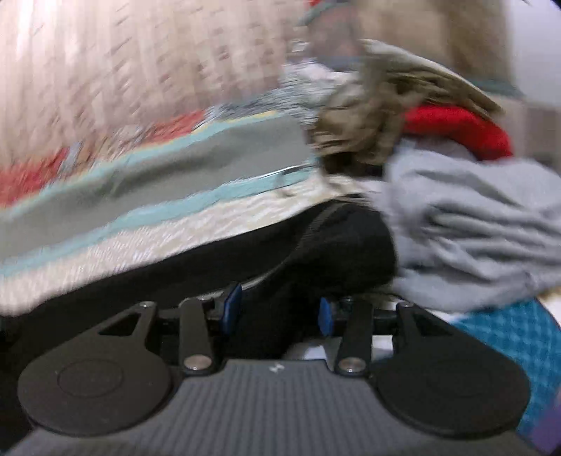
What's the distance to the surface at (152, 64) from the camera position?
Somewhere near 41.3 in.

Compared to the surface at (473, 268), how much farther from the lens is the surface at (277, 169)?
I'd say 16.8 in.

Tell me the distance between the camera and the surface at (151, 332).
2.8 in from the camera.

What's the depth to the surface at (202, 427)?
The camera is 1.4 in from the surface at (202, 427).

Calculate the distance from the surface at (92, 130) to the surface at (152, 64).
Estimated: 18.6 in.

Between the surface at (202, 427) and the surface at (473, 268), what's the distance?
My estimate is 7.2 in.

